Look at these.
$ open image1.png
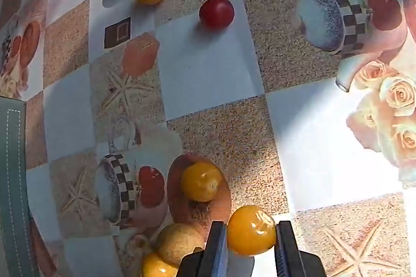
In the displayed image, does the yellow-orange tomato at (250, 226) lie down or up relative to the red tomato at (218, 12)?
down

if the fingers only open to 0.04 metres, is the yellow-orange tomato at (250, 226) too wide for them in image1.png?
no

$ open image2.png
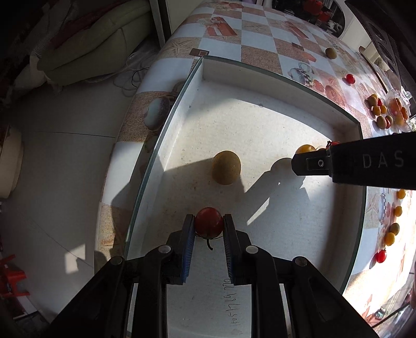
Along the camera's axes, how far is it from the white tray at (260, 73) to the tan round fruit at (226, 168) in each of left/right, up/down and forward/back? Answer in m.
0.041 metres left, 0.102 metres down and 0.018 metres back

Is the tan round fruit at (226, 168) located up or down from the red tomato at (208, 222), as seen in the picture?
up

